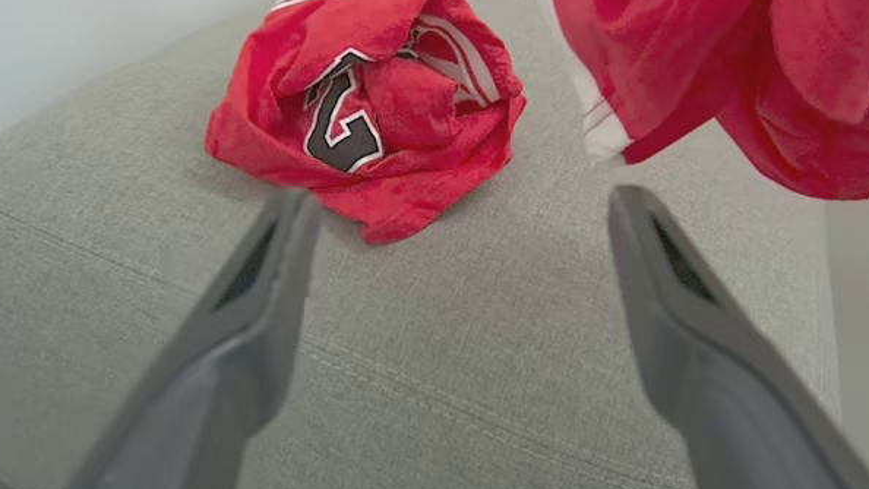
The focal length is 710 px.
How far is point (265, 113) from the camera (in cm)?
39.7
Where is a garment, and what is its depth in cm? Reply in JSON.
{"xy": [369, 109], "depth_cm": 39.2}
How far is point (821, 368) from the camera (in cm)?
38.6
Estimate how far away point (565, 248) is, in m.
0.393
